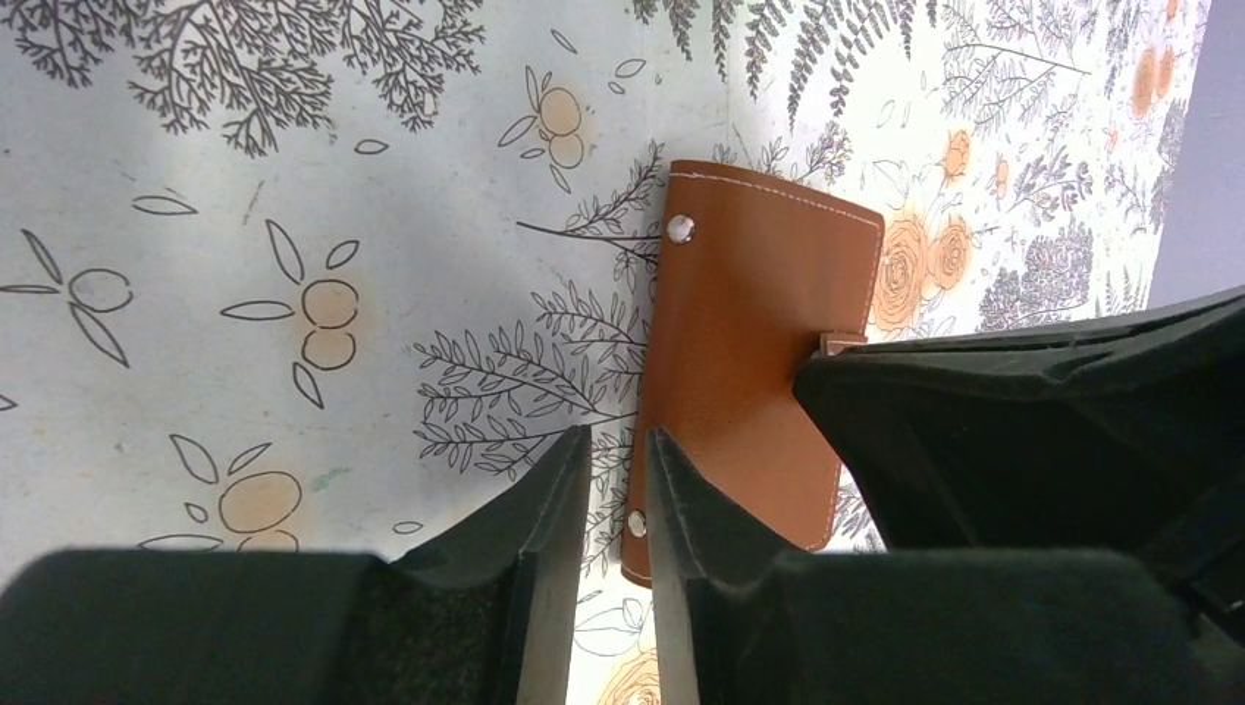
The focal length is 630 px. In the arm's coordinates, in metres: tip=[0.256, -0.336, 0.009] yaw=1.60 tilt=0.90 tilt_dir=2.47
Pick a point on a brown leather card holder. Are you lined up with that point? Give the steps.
Brown leather card holder: pixel (767, 265)
Spot straight below the gripper: (597, 430)
Error right in the image ≈ 0.038 m
Error up in the image ≈ 0.039 m
Image right, in the arm's axes = (cos(yaw), sin(yaw)) = (cos(1.60), sin(1.60)) = (-0.029, 1.000)
Image up, in the arm's axes = (-sin(yaw), cos(yaw)) = (-1.000, -0.029)
Move = error right × image right + error up × image up = 0.038 × (-0.029, 1.000) + 0.039 × (-1.000, -0.029) = (-0.040, 0.037) m
Goal = tip + move = (0.256, -0.336) + (-0.040, 0.037) = (0.216, -0.299) m
Distance to move = √((-0.040)² + 0.037²) = 0.054 m
Lined up (within 0.02 m)? 0.054 ≥ 0.02, so no
